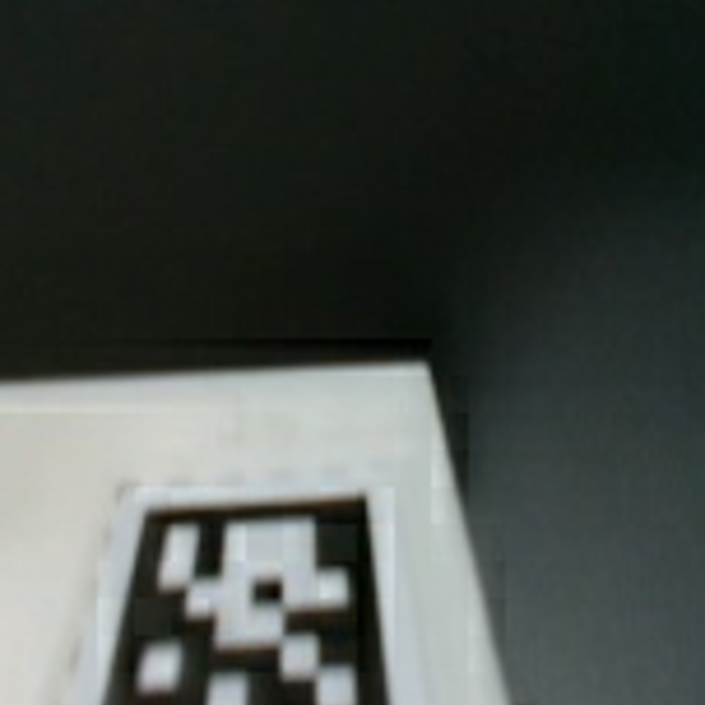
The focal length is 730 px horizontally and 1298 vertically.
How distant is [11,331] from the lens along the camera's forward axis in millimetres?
99

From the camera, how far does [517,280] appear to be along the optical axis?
98 mm

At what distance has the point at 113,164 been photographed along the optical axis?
0.312ft

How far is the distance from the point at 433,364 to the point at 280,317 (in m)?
0.02

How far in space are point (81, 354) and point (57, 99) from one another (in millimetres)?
19

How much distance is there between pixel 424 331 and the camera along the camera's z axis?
0.325 feet

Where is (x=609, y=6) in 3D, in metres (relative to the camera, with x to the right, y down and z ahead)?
(0.032, -0.024, 0.092)

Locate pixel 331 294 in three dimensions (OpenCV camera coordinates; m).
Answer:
(-0.003, -0.004, 0.098)

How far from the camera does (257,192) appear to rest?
0.10m

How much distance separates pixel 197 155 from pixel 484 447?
4.5 centimetres

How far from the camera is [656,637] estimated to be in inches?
4.21

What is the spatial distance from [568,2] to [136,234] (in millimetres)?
58

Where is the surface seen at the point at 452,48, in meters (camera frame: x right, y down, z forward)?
(0.012, -0.021, 0.093)

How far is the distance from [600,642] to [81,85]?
0.08 meters

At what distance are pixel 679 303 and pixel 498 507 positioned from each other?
0.03m

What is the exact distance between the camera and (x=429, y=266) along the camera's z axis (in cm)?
9.7

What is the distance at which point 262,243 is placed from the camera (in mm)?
97

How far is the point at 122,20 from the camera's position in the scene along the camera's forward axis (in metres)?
0.09
